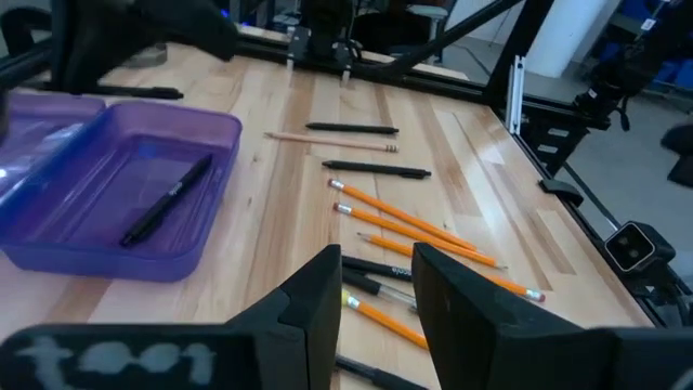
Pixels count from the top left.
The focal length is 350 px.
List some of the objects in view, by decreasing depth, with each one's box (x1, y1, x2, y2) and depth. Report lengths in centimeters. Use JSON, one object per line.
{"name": "black pen", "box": [323, 160, 431, 180], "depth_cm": 45.1}
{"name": "orange pencil", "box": [328, 179, 476, 250], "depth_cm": 39.7}
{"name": "black square camera", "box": [605, 221, 676, 274], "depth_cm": 37.7}
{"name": "orange pencil", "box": [334, 203, 498, 268], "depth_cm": 37.1}
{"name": "purple plastic bin", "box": [0, 92, 106, 199], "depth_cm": 37.1}
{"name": "black pen", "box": [342, 255, 413, 282], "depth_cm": 31.3}
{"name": "black pen", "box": [342, 266, 417, 313], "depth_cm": 30.0}
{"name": "black pen", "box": [120, 154, 212, 247], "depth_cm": 29.6}
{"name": "purple plastic bin", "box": [0, 102, 241, 282], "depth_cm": 28.9}
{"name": "orange pencil", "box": [342, 289, 429, 350], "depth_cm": 28.1}

